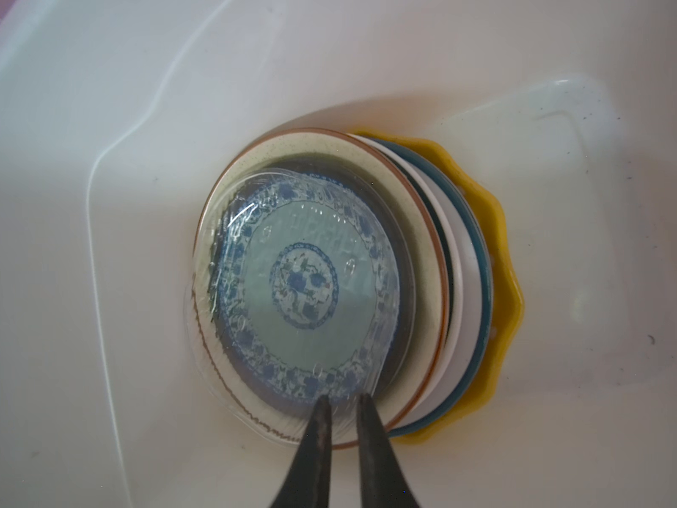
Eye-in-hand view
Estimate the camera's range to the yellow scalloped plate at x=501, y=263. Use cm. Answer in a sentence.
From the lens, the yellow scalloped plate at x=501, y=263 is about 15.1 centimetres away.
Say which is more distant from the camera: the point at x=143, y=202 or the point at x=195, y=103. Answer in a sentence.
Ranking the point at x=143, y=202 and the point at x=195, y=103 by depth, the farther comes out as the point at x=143, y=202.
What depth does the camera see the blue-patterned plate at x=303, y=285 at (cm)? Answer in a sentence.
The blue-patterned plate at x=303, y=285 lies at roughly 19.2 centimetres from the camera.
